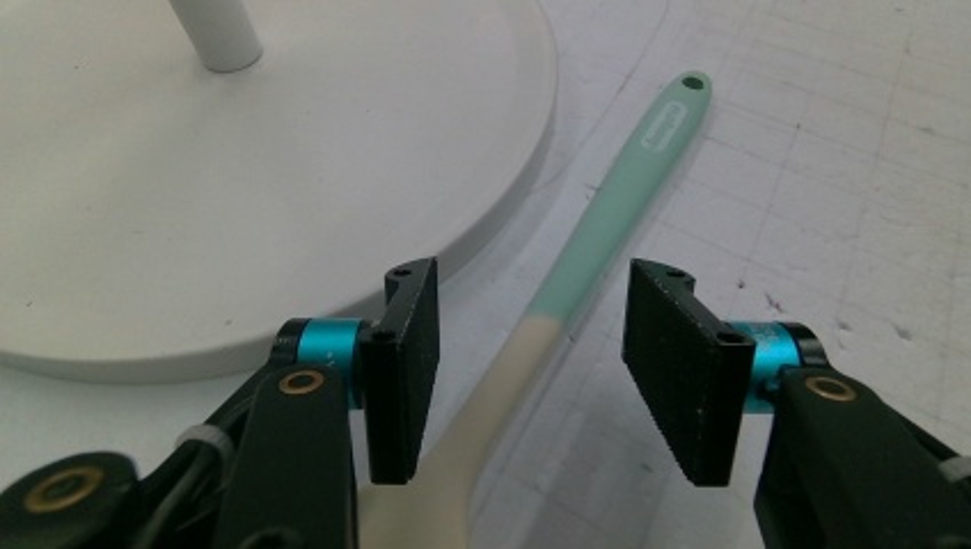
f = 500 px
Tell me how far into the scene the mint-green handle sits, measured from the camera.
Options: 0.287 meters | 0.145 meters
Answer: 0.145 meters
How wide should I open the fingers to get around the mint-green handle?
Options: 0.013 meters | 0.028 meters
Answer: 0.013 meters
